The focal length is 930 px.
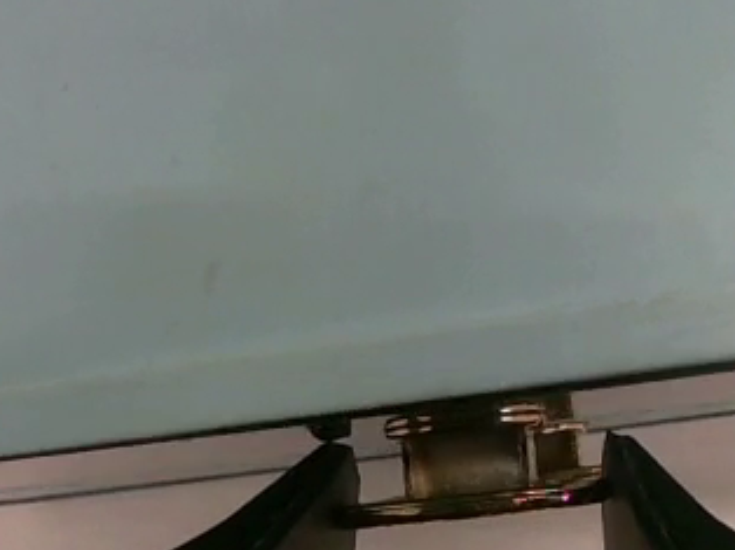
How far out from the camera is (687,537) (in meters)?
0.094

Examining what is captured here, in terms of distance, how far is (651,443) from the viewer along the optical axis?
24.0 cm

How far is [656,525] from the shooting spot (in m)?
0.098

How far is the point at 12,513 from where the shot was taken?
0.956ft

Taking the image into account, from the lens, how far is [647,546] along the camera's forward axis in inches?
3.68

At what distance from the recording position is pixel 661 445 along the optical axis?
0.239 metres

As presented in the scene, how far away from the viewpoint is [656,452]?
0.239 m

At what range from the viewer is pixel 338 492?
0.129 m

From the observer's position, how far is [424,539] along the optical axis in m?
0.253
